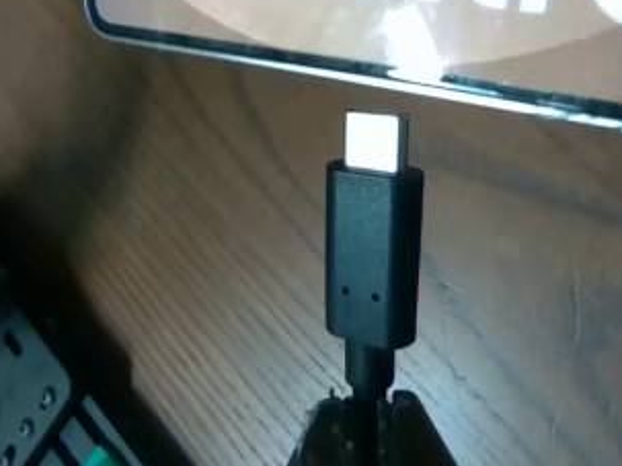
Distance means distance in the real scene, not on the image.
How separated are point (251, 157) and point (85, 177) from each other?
102 millimetres

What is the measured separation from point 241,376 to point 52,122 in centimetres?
18.0

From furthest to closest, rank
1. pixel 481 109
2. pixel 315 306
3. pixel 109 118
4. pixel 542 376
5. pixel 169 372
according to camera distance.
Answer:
pixel 109 118
pixel 169 372
pixel 315 306
pixel 481 109
pixel 542 376

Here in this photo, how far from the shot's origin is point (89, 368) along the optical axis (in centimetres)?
32.5

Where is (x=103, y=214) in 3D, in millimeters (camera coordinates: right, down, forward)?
(-104, -10, 343)

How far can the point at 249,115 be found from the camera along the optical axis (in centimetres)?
30.8

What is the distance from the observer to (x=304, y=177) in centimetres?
29.1

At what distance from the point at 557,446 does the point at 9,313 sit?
25.2 cm

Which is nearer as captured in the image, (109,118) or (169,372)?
(169,372)

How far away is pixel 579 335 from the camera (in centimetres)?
23.2

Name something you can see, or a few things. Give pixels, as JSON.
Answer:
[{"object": "charger", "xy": [372, 261]}]

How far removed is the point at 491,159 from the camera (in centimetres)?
25.3

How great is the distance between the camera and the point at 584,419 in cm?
22.9

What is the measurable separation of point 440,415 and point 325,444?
0.602ft

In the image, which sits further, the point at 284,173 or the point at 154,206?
the point at 154,206

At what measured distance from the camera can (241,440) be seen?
29.3 centimetres

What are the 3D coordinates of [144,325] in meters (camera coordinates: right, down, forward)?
(-0.078, 0.044, 0.324)

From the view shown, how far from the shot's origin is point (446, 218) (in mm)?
259
